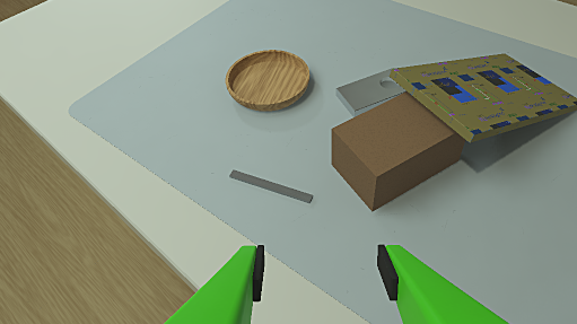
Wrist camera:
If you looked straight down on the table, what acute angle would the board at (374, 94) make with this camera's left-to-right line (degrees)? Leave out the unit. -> 24
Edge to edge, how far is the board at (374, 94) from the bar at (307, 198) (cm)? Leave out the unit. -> 12
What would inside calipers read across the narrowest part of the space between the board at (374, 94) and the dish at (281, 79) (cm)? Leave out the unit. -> 3
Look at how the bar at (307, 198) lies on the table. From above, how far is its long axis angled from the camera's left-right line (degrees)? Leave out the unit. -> 24
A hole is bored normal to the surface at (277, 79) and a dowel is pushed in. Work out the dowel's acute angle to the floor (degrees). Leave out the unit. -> 90
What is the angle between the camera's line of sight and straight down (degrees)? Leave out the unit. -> 39
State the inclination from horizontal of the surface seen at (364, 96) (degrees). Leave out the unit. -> 0
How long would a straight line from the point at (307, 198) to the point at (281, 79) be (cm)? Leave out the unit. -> 18
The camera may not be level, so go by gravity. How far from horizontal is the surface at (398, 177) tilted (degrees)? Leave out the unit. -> 90
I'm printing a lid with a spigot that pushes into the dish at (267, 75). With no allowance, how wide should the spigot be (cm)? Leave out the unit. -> 9
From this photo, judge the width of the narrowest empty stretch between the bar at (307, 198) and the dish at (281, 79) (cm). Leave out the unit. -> 8
